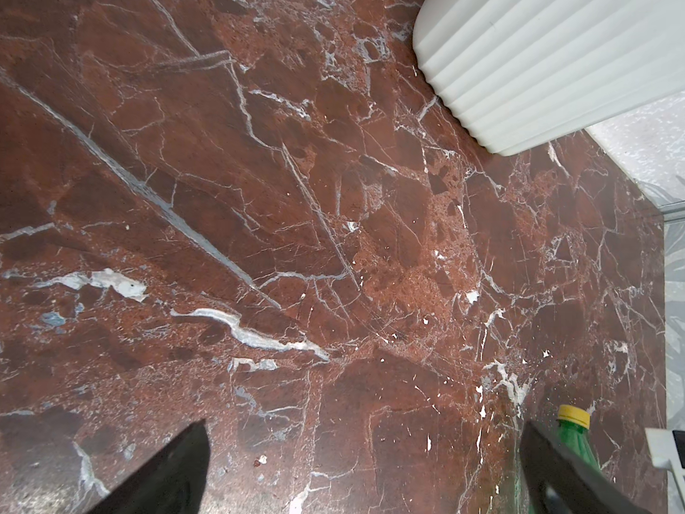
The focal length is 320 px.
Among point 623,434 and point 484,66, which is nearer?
point 484,66

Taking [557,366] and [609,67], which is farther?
[557,366]

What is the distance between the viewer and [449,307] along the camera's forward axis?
34.7cm

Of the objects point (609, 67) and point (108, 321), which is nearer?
point (108, 321)

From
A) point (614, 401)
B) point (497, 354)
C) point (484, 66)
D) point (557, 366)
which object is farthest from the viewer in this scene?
point (614, 401)

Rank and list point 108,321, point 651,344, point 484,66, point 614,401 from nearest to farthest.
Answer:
point 108,321 < point 484,66 < point 614,401 < point 651,344

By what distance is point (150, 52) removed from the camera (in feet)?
0.817

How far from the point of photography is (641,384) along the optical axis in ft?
1.733

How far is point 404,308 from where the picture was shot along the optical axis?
32.0cm

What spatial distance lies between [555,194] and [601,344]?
0.788 ft

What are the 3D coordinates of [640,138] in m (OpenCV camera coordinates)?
(0.577, -0.213, 0.573)

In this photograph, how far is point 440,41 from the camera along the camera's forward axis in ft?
1.046

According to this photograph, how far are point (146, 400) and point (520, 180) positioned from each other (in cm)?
48.3

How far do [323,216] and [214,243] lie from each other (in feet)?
0.312

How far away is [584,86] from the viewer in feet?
0.888

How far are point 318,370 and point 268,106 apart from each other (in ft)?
0.717

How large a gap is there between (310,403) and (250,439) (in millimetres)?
50

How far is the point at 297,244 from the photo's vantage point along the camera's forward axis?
28.0 cm

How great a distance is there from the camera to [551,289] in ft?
1.442

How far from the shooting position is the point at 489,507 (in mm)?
337

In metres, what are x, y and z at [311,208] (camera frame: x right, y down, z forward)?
(-0.027, -0.041, 0.290)

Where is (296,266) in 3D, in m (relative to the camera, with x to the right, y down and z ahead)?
(-0.038, 0.008, 0.276)

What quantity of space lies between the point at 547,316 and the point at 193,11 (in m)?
0.514
